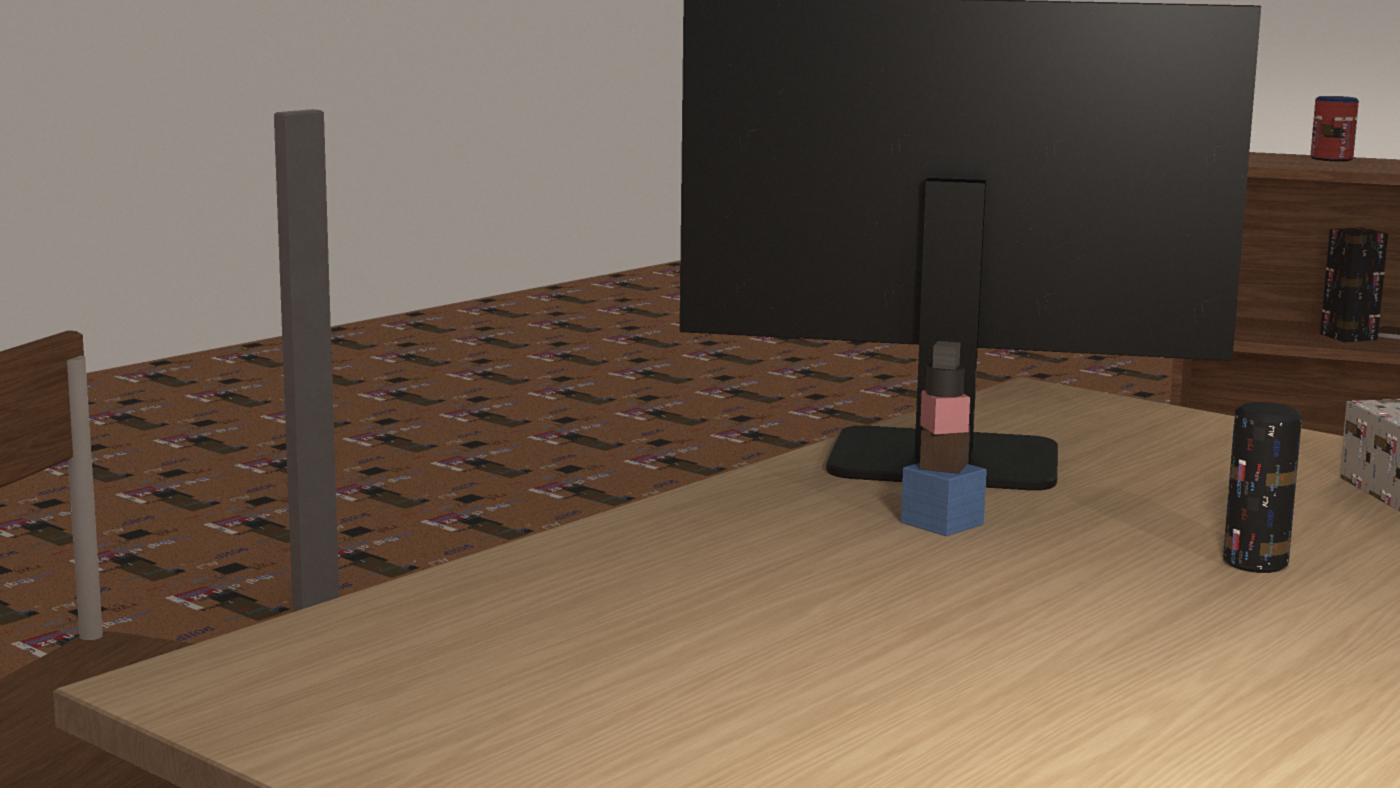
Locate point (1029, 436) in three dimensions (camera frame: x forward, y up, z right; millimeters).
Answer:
(1984, -43, 335)

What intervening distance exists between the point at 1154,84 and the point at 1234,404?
201.0cm

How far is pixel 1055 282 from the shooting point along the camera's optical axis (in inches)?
73.26

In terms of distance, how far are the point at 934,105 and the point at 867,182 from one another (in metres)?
0.097

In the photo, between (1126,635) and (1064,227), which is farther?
(1064,227)

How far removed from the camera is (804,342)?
20.909 feet

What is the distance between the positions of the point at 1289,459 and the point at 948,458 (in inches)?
11.23

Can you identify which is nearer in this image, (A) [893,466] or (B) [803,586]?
(B) [803,586]

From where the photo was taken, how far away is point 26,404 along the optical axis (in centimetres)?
229.7

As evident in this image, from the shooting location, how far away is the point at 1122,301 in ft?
6.081

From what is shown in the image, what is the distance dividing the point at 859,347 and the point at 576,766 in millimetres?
5133

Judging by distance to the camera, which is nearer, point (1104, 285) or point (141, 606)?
point (1104, 285)

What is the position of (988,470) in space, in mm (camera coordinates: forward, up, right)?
(1860, -73, 275)

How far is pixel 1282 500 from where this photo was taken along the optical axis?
159.2 centimetres

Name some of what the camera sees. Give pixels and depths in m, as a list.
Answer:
- cylinder [945,381]: 1.681 m

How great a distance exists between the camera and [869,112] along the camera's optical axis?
1.855 metres

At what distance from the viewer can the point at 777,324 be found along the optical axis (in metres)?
1.920

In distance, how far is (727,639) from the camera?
4.740 feet
